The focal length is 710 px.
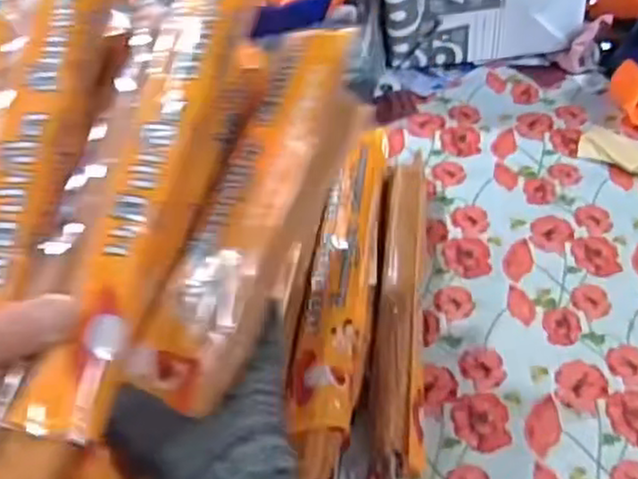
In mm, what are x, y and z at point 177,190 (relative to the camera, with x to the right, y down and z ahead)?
(-75, -27, 391)

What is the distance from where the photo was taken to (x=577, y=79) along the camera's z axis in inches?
35.16

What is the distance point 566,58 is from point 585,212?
26.8 centimetres

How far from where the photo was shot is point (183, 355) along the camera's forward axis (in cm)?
38.4

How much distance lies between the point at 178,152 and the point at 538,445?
1.263 feet

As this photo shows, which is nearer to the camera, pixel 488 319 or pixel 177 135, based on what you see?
pixel 177 135

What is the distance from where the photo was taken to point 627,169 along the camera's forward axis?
0.763 m

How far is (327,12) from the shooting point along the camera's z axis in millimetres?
848

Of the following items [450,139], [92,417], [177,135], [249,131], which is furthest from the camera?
[450,139]

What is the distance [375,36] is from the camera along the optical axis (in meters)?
0.836

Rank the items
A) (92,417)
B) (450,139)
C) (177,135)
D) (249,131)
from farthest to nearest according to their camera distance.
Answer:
(450,139), (249,131), (177,135), (92,417)

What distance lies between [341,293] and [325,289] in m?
0.015

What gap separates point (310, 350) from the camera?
1.872 ft

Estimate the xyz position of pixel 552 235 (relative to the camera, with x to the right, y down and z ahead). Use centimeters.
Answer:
(24.4, -0.5, 71.8)

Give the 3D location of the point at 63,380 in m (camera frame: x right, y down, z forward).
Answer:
(-0.109, 0.060, 0.329)

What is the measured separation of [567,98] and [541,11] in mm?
116

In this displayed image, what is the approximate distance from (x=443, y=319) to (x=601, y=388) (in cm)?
15.1

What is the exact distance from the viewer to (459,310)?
666mm

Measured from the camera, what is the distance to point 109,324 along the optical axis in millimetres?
340

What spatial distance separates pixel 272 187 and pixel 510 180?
1.376 ft

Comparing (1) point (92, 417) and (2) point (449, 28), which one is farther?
(2) point (449, 28)

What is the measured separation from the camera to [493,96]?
2.870ft

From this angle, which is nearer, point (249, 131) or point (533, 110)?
point (249, 131)
